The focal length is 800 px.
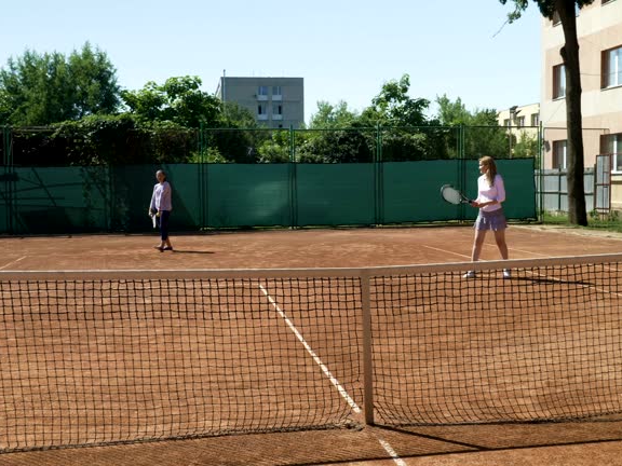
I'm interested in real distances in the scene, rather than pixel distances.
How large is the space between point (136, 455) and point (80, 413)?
102 cm

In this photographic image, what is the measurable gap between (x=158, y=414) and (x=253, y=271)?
4.05 feet

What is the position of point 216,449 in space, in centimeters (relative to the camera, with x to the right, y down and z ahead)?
(-57, 130, 480)

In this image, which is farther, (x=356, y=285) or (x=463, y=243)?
(x=463, y=243)

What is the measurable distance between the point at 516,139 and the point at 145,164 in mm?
50290

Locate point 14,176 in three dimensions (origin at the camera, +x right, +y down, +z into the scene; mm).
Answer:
(-8686, -1661, 23391)

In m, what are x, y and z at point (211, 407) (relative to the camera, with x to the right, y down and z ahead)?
(-0.71, 1.24, 5.70)

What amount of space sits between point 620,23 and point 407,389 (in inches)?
945

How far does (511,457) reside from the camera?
4604 millimetres

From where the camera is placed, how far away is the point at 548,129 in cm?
3094

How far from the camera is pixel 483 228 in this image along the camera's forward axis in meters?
11.6

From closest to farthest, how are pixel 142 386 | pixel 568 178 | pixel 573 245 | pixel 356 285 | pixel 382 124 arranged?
pixel 142 386 → pixel 356 285 → pixel 573 245 → pixel 568 178 → pixel 382 124

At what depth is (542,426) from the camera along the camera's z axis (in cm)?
517

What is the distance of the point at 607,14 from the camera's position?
2734 centimetres

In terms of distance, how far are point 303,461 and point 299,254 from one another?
12153 mm

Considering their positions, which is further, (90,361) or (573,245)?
(573,245)

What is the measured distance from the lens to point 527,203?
84.6ft

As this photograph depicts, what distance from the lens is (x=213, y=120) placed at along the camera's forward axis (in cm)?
6043

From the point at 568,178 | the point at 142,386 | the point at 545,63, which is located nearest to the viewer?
the point at 142,386

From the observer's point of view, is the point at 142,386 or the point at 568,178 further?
the point at 568,178

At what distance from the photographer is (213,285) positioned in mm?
12047

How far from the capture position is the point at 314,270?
212 inches

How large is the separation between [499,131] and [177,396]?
6837cm
